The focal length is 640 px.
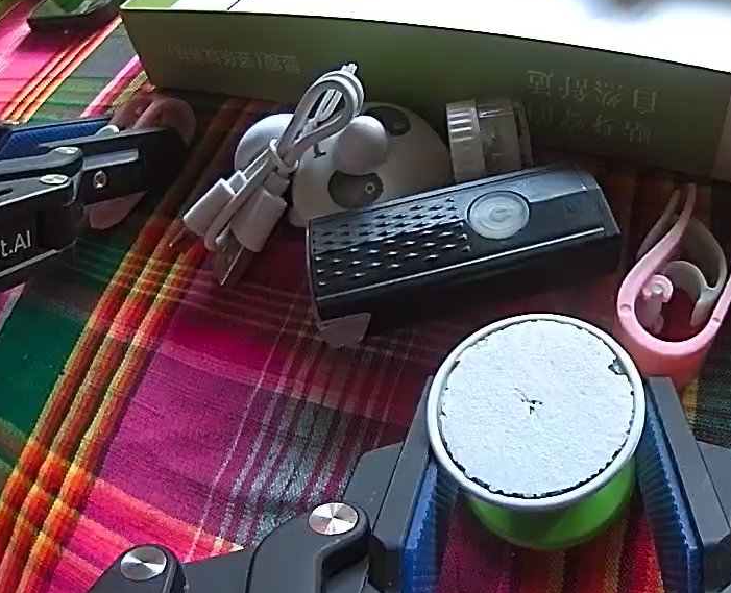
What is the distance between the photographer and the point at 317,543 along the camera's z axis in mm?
80

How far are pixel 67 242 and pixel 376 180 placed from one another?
0.245 ft

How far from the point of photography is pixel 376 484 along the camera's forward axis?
9.2 cm

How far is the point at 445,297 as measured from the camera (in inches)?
5.09

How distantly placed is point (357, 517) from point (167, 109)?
15.9cm

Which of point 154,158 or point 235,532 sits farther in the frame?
point 154,158

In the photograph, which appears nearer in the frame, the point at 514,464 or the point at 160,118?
the point at 514,464

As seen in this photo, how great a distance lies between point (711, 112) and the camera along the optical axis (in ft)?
0.424

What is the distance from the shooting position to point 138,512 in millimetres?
137

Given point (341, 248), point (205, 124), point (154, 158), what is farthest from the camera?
point (205, 124)

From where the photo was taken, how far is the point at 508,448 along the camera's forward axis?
9.2 cm

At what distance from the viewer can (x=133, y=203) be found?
0.195 metres

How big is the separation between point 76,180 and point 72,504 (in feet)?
0.255

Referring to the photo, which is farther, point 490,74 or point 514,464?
point 490,74

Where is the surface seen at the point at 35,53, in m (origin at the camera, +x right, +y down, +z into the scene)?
(-0.185, -0.119, 0.294)

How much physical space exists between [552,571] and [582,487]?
3.3 cm

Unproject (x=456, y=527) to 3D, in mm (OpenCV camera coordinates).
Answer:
(16, 45, 118)

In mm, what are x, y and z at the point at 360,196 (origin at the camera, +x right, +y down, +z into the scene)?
(-2, -23, 151)

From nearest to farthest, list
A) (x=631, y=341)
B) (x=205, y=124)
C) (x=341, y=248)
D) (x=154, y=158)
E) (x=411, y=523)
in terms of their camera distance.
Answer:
(x=411, y=523) → (x=631, y=341) → (x=341, y=248) → (x=154, y=158) → (x=205, y=124)

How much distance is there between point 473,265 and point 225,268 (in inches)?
2.66

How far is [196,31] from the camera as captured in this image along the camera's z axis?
7.67 inches

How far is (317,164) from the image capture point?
15.5 centimetres

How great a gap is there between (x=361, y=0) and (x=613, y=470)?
20.9 cm
